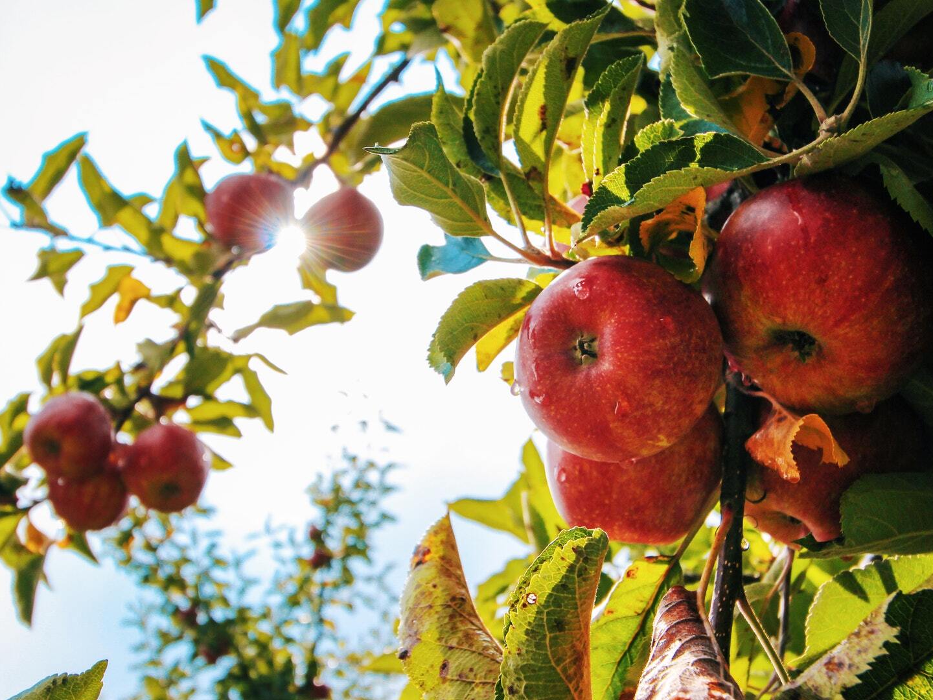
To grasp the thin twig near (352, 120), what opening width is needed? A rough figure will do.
9 mm
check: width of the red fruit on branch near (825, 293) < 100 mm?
yes
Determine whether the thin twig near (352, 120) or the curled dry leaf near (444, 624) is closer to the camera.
the curled dry leaf
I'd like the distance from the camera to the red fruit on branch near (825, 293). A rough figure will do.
292 mm
